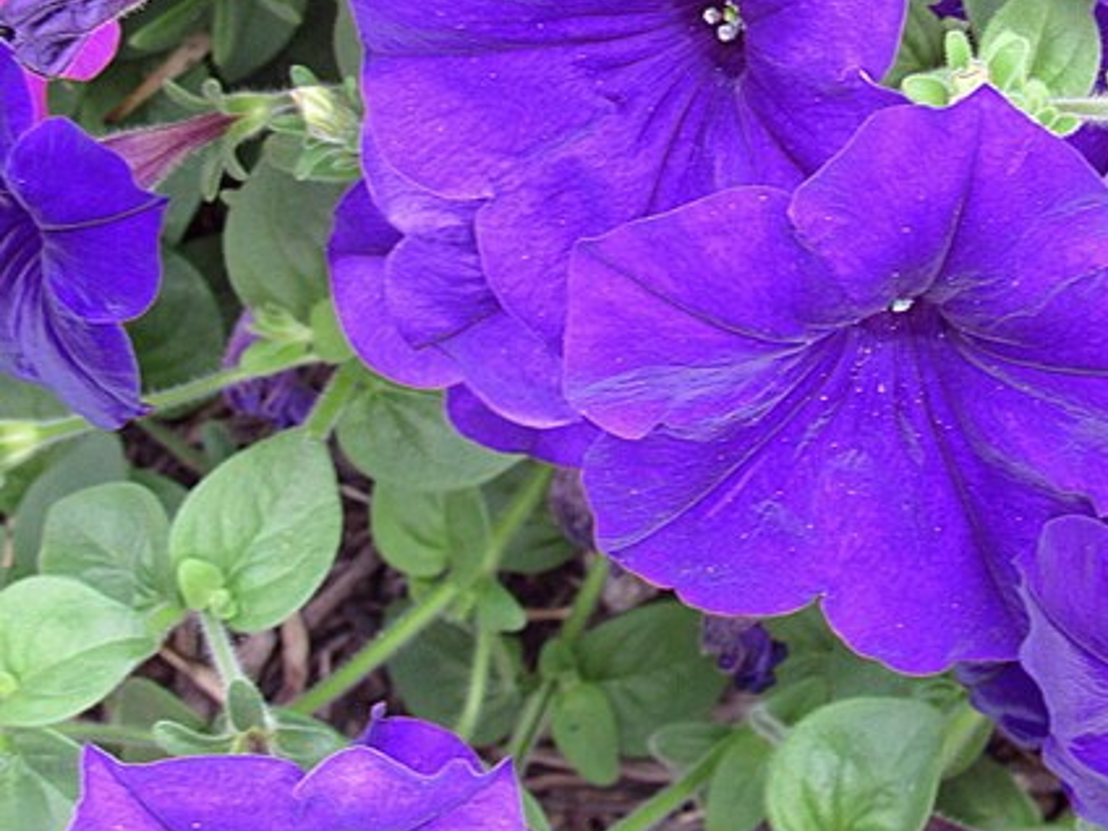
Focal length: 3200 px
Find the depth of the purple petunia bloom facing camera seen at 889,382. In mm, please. Looks like 328 mm.
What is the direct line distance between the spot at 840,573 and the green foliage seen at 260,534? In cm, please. Best guess: 8 cm.
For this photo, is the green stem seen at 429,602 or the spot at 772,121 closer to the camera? The spot at 772,121.
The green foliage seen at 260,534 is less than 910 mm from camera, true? yes
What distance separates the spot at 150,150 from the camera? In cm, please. Around 37 cm.
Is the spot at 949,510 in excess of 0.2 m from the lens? yes
